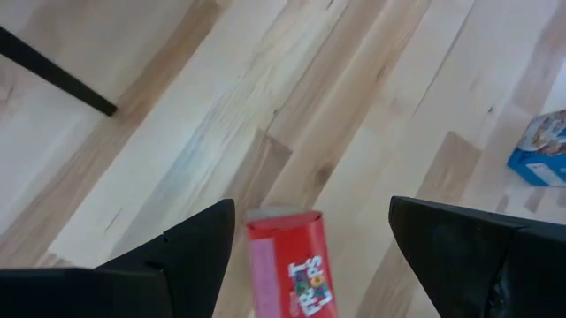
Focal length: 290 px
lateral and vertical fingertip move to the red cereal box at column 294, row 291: 0.6 cm to the left and 5.5 cm down.
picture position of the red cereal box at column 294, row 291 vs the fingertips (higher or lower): Lower.
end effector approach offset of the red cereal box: 1.6 cm.
